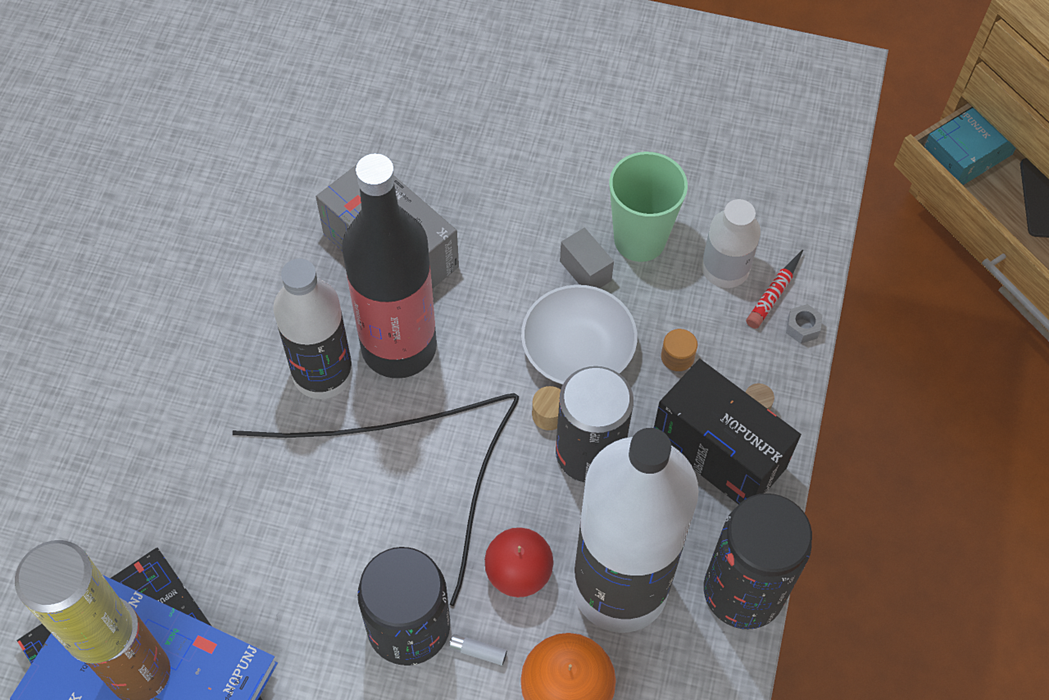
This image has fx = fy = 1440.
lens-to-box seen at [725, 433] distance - 1.30 metres
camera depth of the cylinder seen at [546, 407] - 1.37 metres
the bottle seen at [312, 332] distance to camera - 1.29 metres
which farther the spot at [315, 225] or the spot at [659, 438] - The spot at [315, 225]
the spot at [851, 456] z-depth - 2.23 metres
